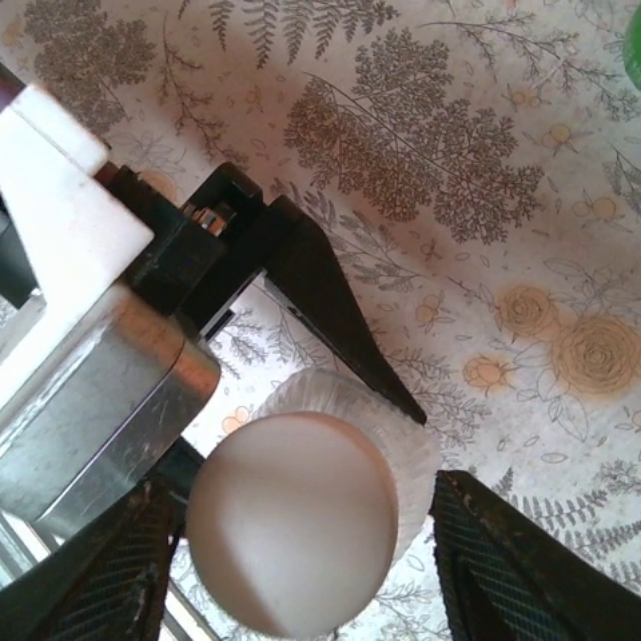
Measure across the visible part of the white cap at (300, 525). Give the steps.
True span: about 3.8 cm
Opposite edges: (187, 525), (397, 525)
Span in pixels = 397 - 187 = 210 px
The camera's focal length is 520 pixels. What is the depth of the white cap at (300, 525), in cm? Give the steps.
Depth = focal length * true span / span in pixels = 520 * 3.8 / 210 = 9.4 cm
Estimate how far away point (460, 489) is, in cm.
8.4
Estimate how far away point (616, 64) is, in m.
0.276
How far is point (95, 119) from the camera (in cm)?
35.4
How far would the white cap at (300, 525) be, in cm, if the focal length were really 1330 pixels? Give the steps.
Depth = focal length * true span / span in pixels = 1330 * 3.8 / 210 = 24.1 cm
